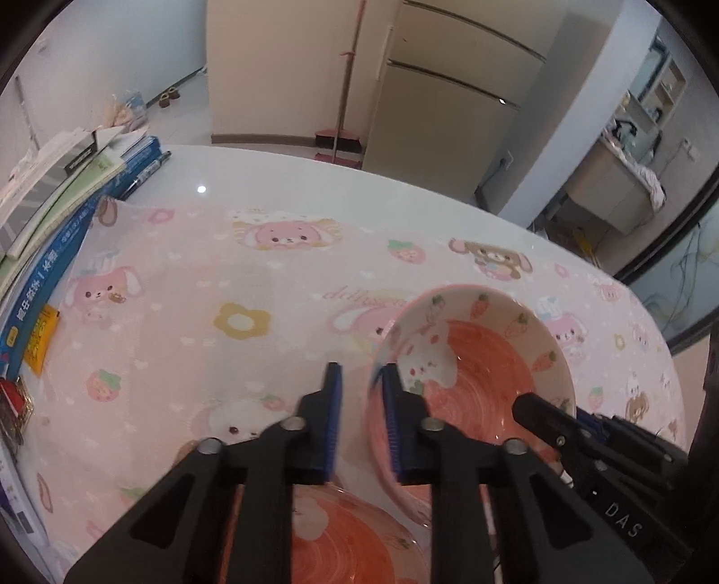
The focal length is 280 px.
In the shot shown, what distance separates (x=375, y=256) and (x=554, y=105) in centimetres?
133.4

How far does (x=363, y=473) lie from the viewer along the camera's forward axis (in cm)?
13.3

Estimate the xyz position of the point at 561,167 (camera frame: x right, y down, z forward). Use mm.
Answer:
(984, -638, 947)

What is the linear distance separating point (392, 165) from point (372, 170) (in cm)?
8.6

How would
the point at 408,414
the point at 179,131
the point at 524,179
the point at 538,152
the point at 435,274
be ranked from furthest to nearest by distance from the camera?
the point at 179,131
the point at 524,179
the point at 538,152
the point at 435,274
the point at 408,414

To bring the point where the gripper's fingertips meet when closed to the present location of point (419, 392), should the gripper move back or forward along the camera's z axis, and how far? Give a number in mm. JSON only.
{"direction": "forward", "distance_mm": 24}

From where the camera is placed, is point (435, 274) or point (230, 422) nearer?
point (230, 422)

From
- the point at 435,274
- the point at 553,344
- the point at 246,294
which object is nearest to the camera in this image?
the point at 553,344

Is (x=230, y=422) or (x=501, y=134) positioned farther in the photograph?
(x=501, y=134)

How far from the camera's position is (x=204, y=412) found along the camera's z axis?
0.430 ft

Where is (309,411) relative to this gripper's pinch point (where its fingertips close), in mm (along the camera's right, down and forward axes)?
(-16, 3, -42)

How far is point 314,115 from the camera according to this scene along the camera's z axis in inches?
47.03

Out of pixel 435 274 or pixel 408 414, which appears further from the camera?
pixel 435 274

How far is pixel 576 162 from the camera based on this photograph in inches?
35.05

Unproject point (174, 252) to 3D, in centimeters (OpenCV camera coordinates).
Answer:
(-14.0, -3.6, 17.5)

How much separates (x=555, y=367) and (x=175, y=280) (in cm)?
25.0

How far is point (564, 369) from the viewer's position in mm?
119

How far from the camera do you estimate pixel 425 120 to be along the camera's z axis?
0.83m

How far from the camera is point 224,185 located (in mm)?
217

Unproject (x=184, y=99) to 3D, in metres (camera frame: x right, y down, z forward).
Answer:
(-1.669, -1.923, 1.718)

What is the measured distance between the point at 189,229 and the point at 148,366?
11.3 centimetres

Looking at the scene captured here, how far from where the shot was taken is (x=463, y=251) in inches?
9.07

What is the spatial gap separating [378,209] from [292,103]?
1352 millimetres

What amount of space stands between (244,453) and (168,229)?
7.81 inches

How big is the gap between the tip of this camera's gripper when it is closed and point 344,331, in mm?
46

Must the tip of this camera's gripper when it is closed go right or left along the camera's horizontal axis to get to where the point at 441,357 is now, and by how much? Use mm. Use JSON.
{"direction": "right", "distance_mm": 52}

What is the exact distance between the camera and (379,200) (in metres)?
0.24
